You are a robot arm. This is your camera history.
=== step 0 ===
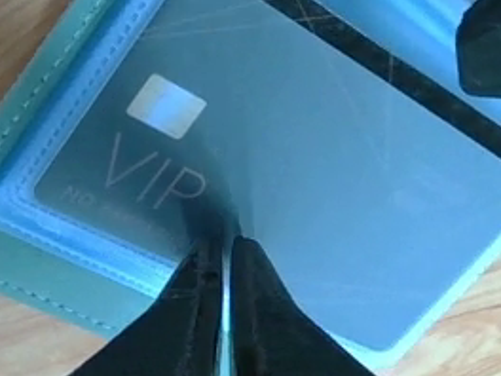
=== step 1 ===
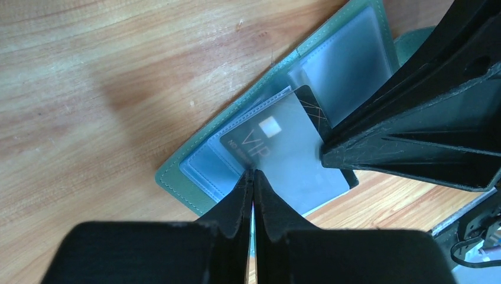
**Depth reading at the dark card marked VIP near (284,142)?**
14.4 centimeters

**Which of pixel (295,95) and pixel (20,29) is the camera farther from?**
Pixel (295,95)

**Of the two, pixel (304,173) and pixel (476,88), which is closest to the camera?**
Pixel (476,88)

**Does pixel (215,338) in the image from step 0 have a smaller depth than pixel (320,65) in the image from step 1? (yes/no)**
Yes

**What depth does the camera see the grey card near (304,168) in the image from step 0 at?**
14.8 centimeters

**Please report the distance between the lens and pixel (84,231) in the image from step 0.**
14.5 centimeters

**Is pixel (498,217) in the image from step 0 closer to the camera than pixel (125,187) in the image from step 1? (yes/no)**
No

